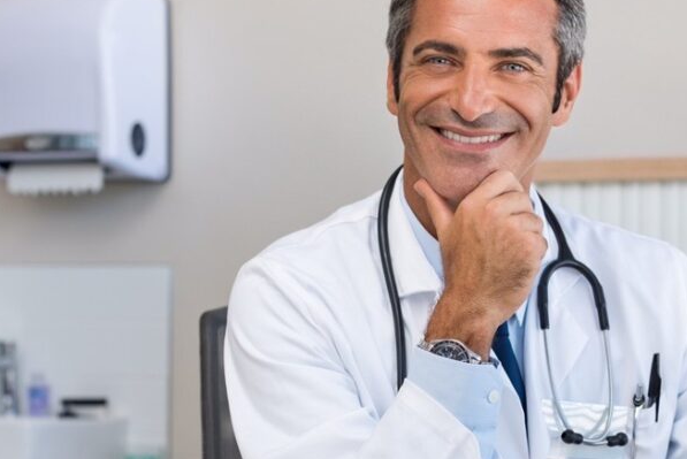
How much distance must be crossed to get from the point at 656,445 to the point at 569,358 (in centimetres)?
14

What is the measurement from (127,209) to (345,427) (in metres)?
1.89

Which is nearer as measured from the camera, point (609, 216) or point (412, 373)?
point (412, 373)

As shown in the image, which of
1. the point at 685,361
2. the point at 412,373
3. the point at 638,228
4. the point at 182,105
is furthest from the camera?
the point at 182,105

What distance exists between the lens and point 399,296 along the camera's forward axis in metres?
1.65

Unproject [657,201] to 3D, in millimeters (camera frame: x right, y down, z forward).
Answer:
(580, -51, 2708)

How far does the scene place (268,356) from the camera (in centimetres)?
156

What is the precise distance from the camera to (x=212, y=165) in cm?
320

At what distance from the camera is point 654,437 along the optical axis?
164cm

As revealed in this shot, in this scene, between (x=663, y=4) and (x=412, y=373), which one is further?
(x=663, y=4)

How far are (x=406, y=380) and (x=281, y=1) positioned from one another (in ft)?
6.17

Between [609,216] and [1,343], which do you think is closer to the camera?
[609,216]

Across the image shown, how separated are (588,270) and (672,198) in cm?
105

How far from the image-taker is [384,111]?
3026 mm

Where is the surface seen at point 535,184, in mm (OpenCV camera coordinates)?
(363, -85, 2777)

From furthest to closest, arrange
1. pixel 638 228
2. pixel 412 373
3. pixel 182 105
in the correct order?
pixel 182 105 → pixel 638 228 → pixel 412 373

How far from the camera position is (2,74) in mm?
3126

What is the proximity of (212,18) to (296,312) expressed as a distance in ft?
5.59

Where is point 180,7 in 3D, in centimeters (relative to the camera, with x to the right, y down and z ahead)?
(-36, -48, 324)

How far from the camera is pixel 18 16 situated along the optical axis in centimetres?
313

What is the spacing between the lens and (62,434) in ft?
9.70

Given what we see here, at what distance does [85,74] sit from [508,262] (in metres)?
1.74

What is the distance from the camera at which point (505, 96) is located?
1748 millimetres
